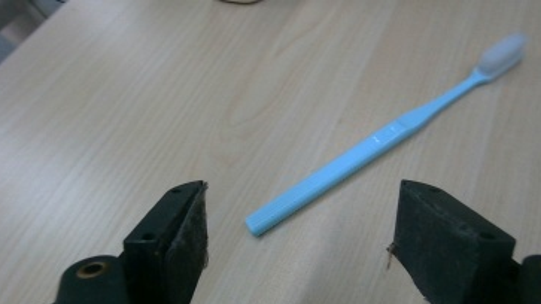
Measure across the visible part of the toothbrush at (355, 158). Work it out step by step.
True span ≈ 18.9 cm
Endpoints: (250, 231), (526, 40)
Apparent span = √((526 - 250)² + (231 - 40)²) = 336 px
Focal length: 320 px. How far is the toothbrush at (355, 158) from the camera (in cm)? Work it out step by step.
Depth = focal length × true span / apparent span = 320 × 18.9 / 336 = 18.0 cm
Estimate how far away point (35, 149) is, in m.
0.267
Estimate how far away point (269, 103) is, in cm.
22.2
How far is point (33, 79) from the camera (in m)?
0.324
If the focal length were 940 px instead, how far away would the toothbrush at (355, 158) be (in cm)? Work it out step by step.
Depth = focal length × true span / apparent span = 940 × 18.9 / 336 = 52.9 cm
